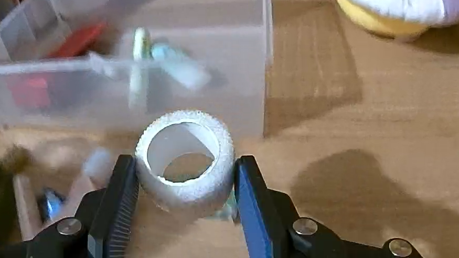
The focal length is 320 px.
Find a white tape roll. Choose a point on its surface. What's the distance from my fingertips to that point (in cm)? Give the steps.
Where the fingertips would meet: at (186, 175), depth ~ 12.9 cm
White tape roll: at (188, 131), depth ~ 13.1 cm
Forward = object depth - fingertip depth = 13.1 - 12.9 = 0.2 cm
Right of the fingertips ~ 0.1 cm
Down from the fingertips ~ -1.8 cm
Total distance = sqrt(forward**2 + right**2 + down**2) = sqrt(0.2**2 + 0.1**2 + (-1.8)**2) = 1.8 cm
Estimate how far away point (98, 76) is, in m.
0.207
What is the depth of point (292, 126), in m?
0.223
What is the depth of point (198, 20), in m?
0.339
